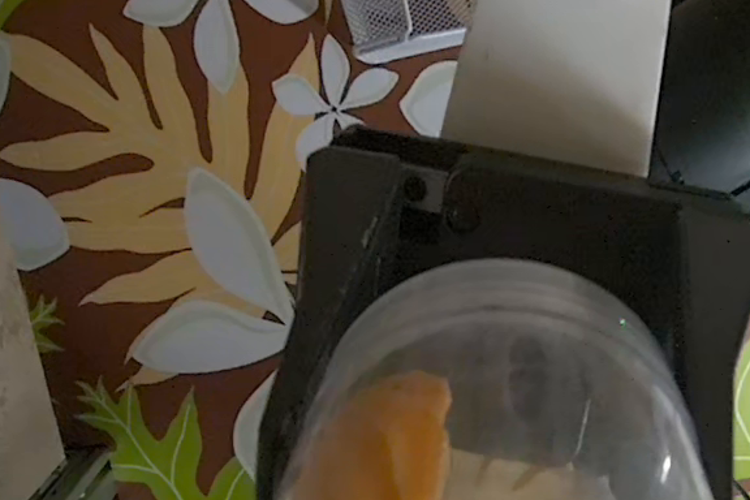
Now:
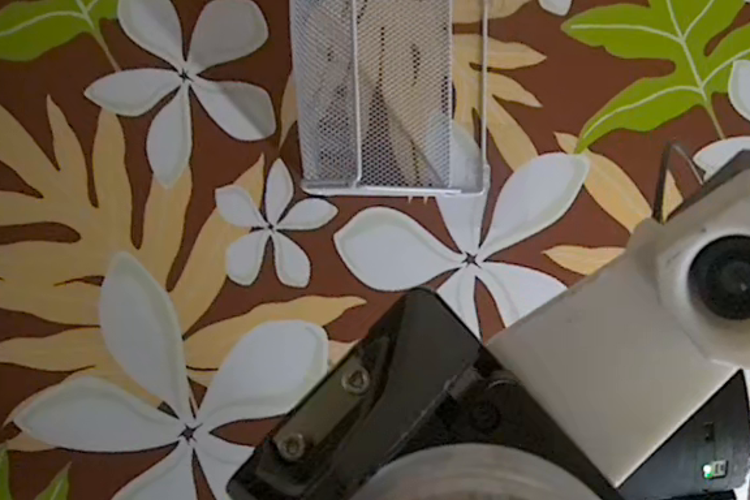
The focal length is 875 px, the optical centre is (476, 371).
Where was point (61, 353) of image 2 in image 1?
[162, 282]
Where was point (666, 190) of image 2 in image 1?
out of view
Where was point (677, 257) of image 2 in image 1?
moved
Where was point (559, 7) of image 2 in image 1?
out of view
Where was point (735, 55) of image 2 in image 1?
out of view
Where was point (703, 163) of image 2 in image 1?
out of view
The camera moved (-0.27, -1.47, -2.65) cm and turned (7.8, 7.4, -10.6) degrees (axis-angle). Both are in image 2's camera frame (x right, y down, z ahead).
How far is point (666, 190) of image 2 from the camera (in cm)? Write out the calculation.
Match in image 1: out of view, so can't triangulate
Depth by eye ≈ 75.7 cm
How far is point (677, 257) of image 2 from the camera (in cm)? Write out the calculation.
Match in image 1: it moved, so can't triangulate
Depth by eye ≈ 20.4 cm
